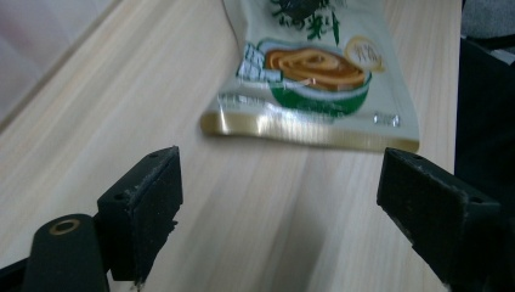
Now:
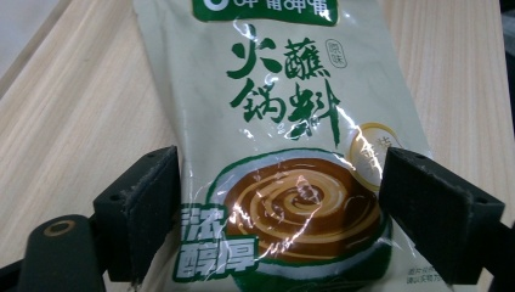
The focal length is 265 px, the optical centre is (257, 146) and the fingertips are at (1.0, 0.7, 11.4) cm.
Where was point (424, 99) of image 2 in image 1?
[399, 36]
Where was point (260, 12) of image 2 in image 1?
out of view
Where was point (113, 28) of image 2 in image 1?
out of view
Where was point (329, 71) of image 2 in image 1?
[335, 7]
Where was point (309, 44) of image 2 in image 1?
out of view
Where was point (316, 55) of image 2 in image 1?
out of view
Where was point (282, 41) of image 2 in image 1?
out of view
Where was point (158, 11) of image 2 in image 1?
out of view
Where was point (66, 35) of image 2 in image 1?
out of view
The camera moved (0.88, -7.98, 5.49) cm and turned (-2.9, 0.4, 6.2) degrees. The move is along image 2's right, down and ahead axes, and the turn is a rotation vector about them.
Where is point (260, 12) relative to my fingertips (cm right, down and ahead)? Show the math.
Same point in image 1: out of view, so can't triangulate
Estimated depth ≈ 12.2 cm
Right of the camera = (x − centre x) × depth ÷ focal length = (260 − 257) × 12.2 ÷ 265 = 0.1 cm
Down from the camera = (y − centre y) × depth ÷ focal length = (12 − 146) × 12.2 ÷ 265 = -6.2 cm
From the fingertips = (right, down, depth) − fingertips = (0.1, -6.2, 12.2) − (1.0, 0.7, 11.4) = (-0.9, -6.9, 0.8) cm
Between the fingers? no
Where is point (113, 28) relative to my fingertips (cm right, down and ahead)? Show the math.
Same point in image 1: out of view, so can't triangulate
Estimated depth ≈ 12.9 cm
Right of the camera = (x − centre x) × depth ÷ focal length = (113 − 257) × 12.9 ÷ 265 = -7.0 cm
Down from the camera = (y − centre y) × depth ÷ focal length = (28 − 146) × 12.9 ÷ 265 = -5.7 cm
From the fingertips = (right, down, depth) − fingertips = (-7.0, -5.7, 12.9) − (1.0, 0.7, 11.4) = (-8.0, -6.4, 1.5) cm
Between the fingers? no
